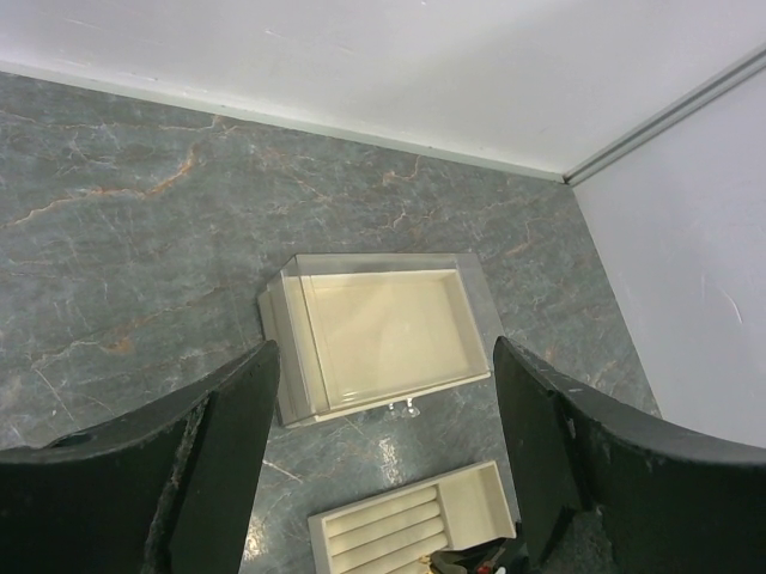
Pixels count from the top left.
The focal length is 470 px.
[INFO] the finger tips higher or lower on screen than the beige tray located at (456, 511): higher
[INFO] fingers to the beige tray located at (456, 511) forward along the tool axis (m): 0.058
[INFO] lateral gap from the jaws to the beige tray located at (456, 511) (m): 0.075 right
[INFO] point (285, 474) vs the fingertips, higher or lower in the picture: lower
